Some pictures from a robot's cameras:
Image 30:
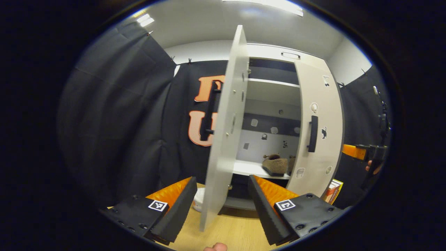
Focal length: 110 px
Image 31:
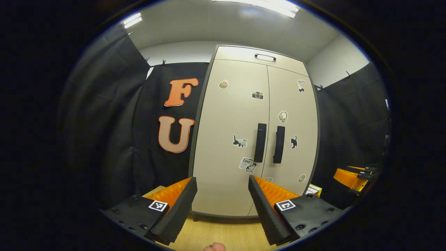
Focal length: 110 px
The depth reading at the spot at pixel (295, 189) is 13.7 in.
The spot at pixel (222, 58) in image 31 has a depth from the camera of 18.2 in.
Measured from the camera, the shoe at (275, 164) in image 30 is 15.5 in away.
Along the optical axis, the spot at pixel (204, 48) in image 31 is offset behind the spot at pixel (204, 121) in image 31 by 25.1 in.
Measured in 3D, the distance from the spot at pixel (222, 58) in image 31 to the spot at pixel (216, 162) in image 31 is 21.4 in.
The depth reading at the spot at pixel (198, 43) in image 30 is 45.0 in.
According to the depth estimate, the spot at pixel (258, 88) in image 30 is 22.3 in from the camera.
